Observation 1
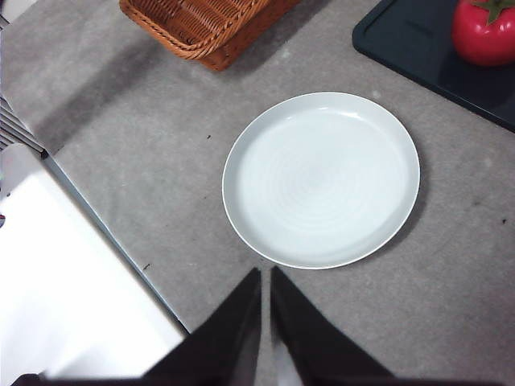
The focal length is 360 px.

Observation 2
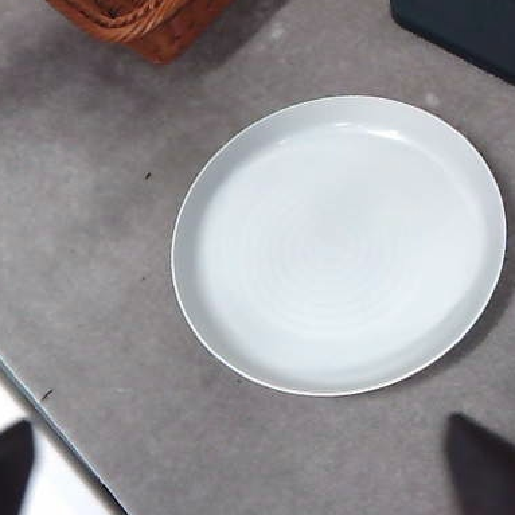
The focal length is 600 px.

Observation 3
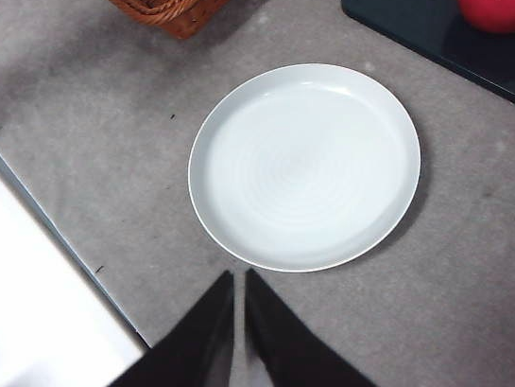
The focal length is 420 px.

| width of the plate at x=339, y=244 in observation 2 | 19 cm |
